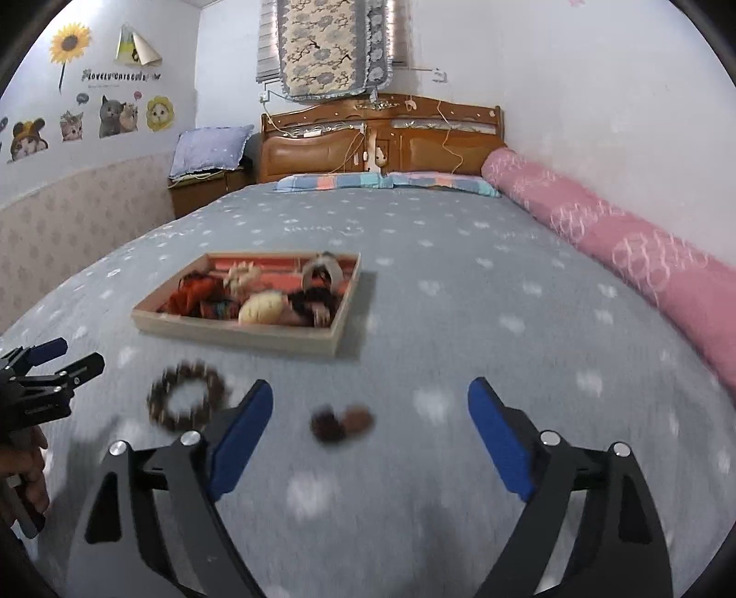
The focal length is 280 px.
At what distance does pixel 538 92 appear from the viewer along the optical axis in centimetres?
102.2

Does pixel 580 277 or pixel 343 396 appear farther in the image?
pixel 580 277

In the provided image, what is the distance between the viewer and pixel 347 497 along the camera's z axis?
0.537 ft

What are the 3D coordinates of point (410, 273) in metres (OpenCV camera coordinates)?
(0.070, -0.050, 0.489)

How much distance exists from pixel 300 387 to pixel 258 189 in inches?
65.57

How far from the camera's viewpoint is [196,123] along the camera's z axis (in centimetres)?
179.8

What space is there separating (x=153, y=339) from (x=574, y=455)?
0.453 metres

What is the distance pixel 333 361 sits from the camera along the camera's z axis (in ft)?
0.983

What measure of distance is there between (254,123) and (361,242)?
1.956m

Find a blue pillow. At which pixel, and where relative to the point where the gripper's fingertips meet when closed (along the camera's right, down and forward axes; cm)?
(209, 152), offset (-116.8, -112.7, 149.3)

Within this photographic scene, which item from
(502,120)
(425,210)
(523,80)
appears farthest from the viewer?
(502,120)

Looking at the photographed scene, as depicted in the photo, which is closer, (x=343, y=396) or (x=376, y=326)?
(x=343, y=396)

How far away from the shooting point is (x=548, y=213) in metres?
0.831

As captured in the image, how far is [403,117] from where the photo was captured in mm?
1694

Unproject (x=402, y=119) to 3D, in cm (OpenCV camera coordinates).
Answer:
(23.4, -129.1, 170.3)

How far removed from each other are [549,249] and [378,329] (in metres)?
0.564

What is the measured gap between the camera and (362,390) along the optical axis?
263 mm

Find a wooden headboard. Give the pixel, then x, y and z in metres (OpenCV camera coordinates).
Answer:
(381, 137), at (0.081, -1.126, 1.718)

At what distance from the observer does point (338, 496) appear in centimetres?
16.5

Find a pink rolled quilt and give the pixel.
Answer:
(620, 253)
